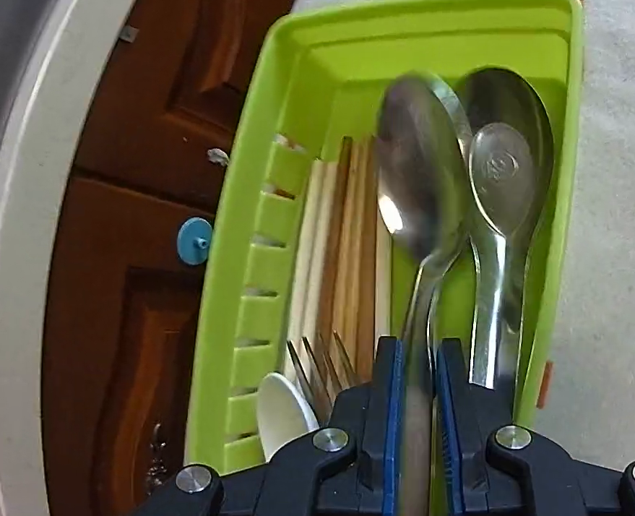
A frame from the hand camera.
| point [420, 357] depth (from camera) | 5 in |
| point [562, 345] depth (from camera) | 5 in |
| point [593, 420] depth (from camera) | 5 in |
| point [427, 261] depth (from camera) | 5 in |
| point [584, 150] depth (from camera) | 5 in |
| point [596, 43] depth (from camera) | 5 in |
